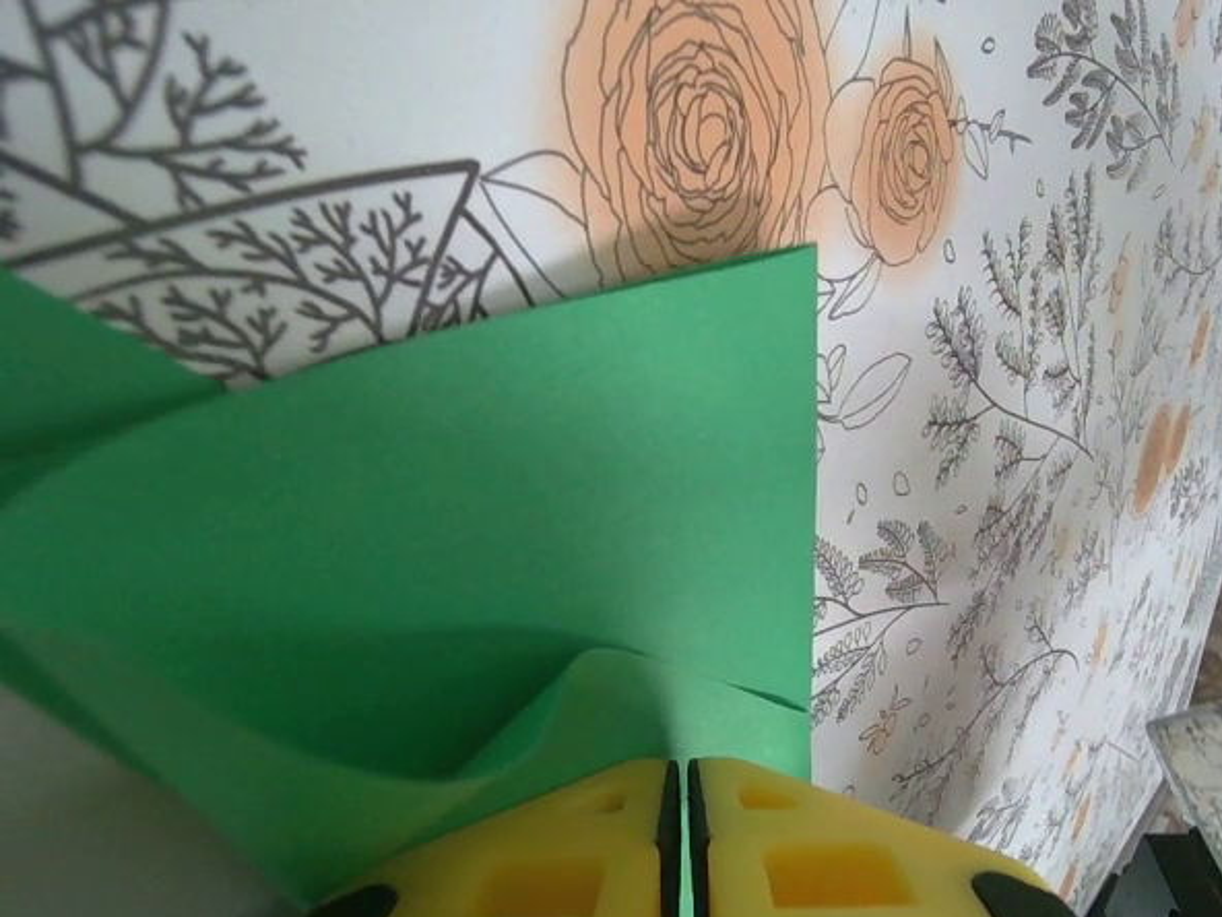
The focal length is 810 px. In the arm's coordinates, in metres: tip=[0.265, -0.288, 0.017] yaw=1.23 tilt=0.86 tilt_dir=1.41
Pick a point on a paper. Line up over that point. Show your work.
Paper: pixel (314, 593)
Going straight down, the gripper lands at: (651, 774)
Offset right in the picture ~ -0.036 m
Offset up in the picture ~ 0.037 m
Picture right, in the arm's axes = (cos(yaw), sin(yaw)) = (cos(1.23), sin(1.23)) = (0.334, 0.942)
Picture up, in the arm's axes = (-sin(yaw), cos(yaw)) = (-0.942, 0.334)
Move = offset right * picture right + offset up * picture up = -0.036 * (0.334, 0.942) + 0.037 * (-0.942, 0.334) = (-0.047, -0.022) m
New position = tip + move = (0.265, -0.288) + (-0.047, -0.022) = (0.218, -0.310) m
Distance to move = sqrt((-0.047)**2 + (-0.022)**2) = 0.052 m
Lined up before the move (within 0.02 m)? 0.052 >= 0.02, so no
